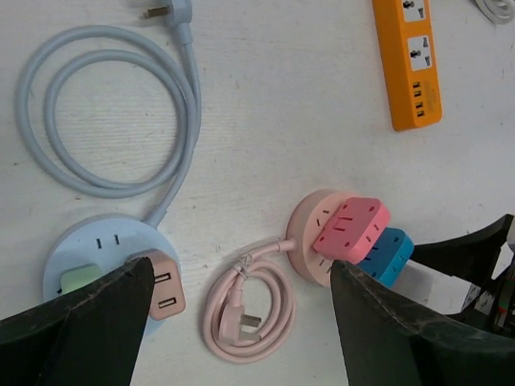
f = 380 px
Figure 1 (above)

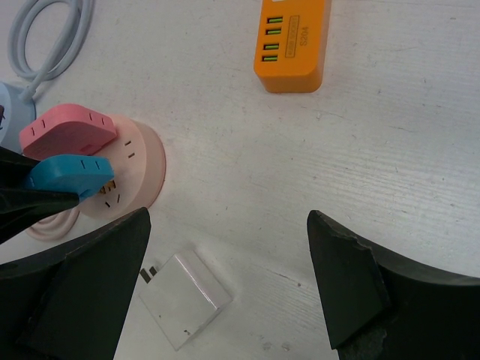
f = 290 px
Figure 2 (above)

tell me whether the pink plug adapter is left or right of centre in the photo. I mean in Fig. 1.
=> right
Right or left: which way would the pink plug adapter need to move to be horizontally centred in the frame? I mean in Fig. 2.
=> right
